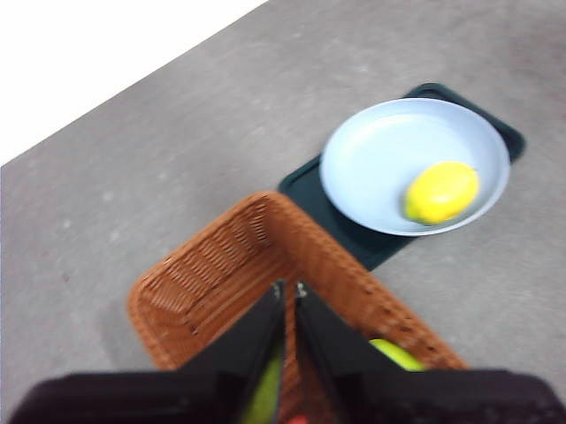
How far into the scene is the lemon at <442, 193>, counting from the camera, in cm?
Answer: 40.7 cm
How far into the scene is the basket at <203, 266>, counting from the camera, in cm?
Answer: 43.7 cm
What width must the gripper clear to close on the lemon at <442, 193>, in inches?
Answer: 3.0 in
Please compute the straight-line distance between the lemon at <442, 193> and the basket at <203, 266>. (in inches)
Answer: 10.3 in
